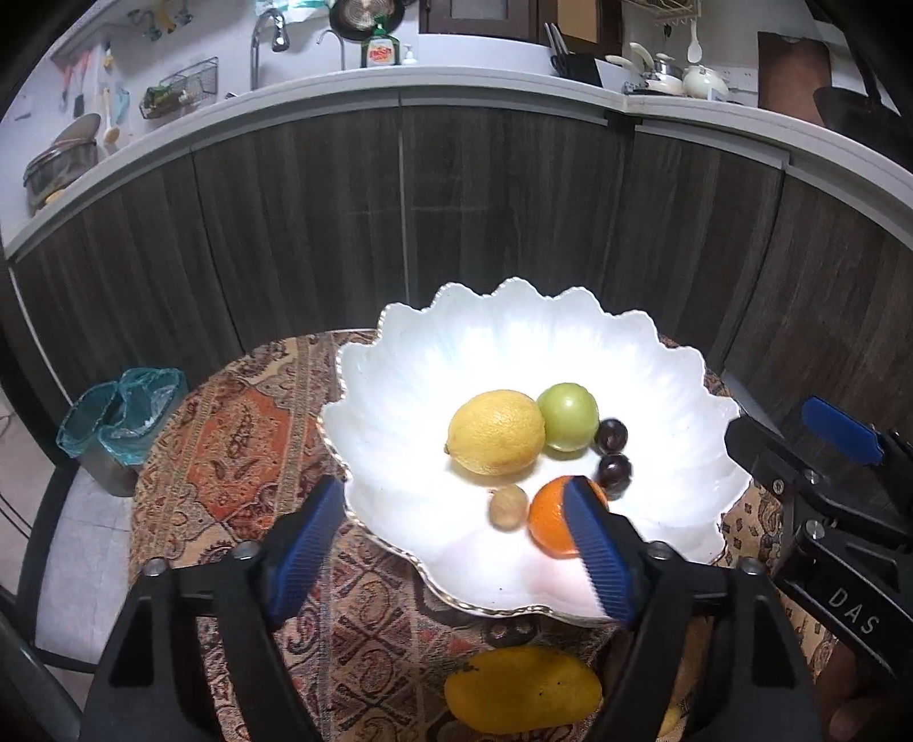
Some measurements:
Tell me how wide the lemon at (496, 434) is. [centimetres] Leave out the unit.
5.9
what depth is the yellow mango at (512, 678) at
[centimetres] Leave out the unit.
11.4
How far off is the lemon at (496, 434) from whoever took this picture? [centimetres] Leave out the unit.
19.9
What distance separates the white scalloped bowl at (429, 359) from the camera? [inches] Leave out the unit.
11.4
